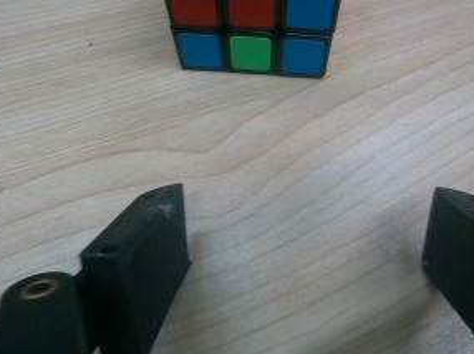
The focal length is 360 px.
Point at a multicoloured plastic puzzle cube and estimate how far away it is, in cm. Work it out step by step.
Position in the image: (247, 37)
Edge pixels: (174, 38), (330, 38)
Apparent size = 330 − 174 = 156 px
Physical size ≈ 5.5 cm
Depth = focal length × physical size / apparent size = 360 × 5.5 / 156 = 12.7 cm
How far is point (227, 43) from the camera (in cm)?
12.8
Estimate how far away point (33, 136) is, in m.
0.125
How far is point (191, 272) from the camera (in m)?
0.103
